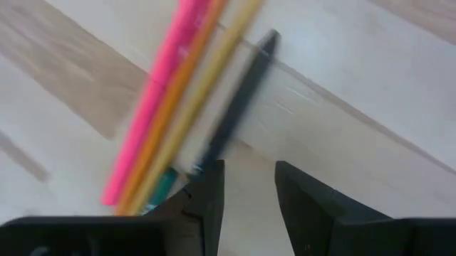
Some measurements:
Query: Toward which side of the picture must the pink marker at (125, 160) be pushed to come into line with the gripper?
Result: right
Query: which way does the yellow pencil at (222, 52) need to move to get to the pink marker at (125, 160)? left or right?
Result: left
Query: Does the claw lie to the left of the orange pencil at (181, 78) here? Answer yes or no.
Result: no
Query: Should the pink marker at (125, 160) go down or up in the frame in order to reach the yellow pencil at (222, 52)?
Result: up
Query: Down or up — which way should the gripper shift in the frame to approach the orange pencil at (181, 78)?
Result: up
